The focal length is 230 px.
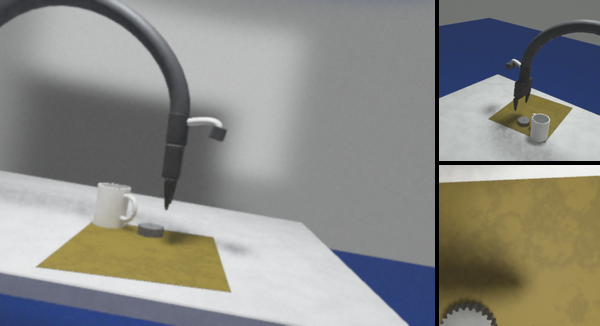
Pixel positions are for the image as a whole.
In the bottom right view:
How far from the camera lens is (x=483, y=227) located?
0.204 metres

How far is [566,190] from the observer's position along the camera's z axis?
20.4 cm

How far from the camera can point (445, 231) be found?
0.203m

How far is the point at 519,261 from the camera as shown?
20.8 centimetres

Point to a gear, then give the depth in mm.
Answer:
(472, 324), 194 mm

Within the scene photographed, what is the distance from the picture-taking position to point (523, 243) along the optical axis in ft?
0.677

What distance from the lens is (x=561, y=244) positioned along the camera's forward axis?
0.207 meters
